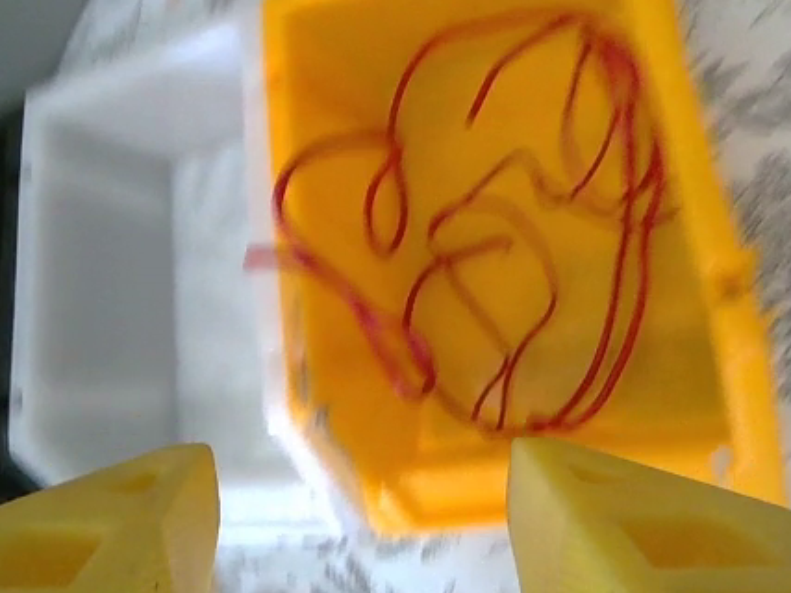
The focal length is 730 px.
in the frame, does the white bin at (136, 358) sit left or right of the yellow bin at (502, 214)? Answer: Left.
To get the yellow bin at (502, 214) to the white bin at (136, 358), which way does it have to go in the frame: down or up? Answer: Down.
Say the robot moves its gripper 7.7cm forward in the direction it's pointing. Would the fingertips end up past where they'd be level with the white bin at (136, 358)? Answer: No.
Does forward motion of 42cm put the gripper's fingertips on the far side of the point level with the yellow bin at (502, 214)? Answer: Yes.
